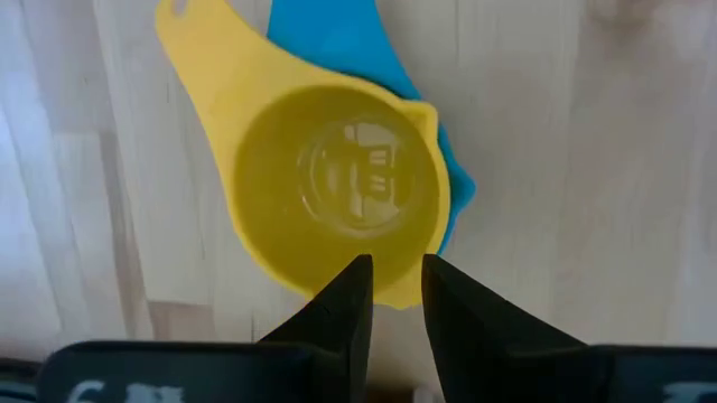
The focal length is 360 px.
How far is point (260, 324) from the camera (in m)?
0.21
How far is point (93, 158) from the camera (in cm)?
21.3
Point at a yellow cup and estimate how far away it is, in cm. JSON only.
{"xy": [329, 158], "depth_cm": 15.9}
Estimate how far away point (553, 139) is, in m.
0.16
